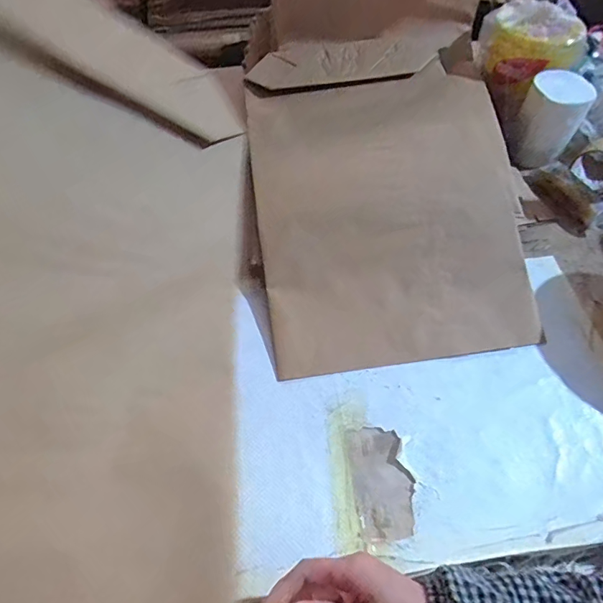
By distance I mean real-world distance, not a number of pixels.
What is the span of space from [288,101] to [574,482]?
676mm

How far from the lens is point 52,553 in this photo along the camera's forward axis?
32.4cm

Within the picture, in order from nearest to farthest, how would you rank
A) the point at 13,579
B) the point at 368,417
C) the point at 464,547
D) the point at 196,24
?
1. the point at 13,579
2. the point at 464,547
3. the point at 368,417
4. the point at 196,24

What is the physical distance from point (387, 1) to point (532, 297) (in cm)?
64.1

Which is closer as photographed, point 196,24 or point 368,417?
point 368,417

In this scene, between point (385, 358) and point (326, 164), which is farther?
point (326, 164)

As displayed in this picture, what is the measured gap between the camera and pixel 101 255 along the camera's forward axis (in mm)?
393

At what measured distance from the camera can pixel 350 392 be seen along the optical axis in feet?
1.757

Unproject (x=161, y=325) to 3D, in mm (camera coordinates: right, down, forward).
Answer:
(-136, 23, 413)

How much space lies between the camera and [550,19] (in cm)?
83.2

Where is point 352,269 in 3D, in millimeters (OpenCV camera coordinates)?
(73, -46, 612)

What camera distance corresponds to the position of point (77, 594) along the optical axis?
322 millimetres

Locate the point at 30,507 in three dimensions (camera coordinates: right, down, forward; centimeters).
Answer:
(-20.8, 15.9, 32.7)

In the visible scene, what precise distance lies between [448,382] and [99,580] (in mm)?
420

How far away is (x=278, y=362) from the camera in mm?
564

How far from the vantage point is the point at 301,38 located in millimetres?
860

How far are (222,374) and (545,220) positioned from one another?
599 millimetres

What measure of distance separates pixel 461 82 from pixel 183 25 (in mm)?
1055

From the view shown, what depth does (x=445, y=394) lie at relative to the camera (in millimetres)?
533

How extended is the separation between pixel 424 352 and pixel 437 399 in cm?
6.8

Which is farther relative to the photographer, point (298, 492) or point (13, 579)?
point (298, 492)

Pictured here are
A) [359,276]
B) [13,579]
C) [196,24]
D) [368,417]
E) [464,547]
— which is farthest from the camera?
[196,24]

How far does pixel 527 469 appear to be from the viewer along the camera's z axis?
0.486m
